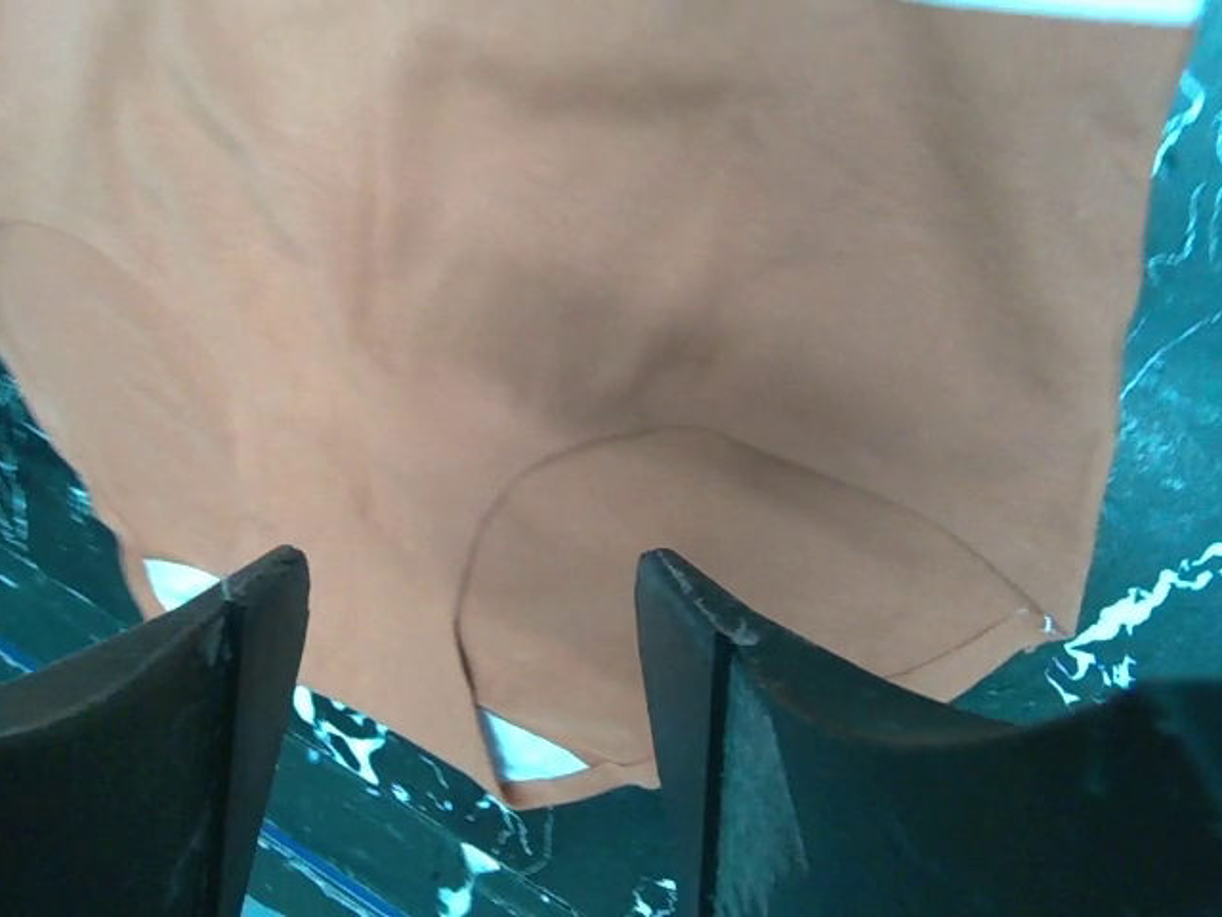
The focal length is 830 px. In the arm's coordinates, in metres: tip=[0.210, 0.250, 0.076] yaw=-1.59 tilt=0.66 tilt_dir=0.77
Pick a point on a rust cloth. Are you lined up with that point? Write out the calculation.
Rust cloth: at (484, 295)
Going straight down, the gripper lands at: (597, 448)
Gap right in the picture ≈ -0.029 m
Gap up in the picture ≈ 0.033 m
Picture right, in the arm's axes = (cos(yaw), sin(yaw)) = (cos(-1.59), sin(-1.59)) = (-0.019, -1.000)
Picture up, in the arm's axes = (-sin(yaw), cos(yaw)) = (1.000, -0.019)
Move = gap right × picture right + gap up × picture up = -0.029 × (-0.019, -1.000) + 0.033 × (1.000, -0.019) = (0.034, 0.028) m
New position = tip + move = (0.210, 0.250) + (0.034, 0.028) = (0.244, 0.278) m
Distance to move = √(0.034² + 0.028²) = 0.044 m
Lined up (within 0.02 m)? 0.044 ≥ 0.02, so no
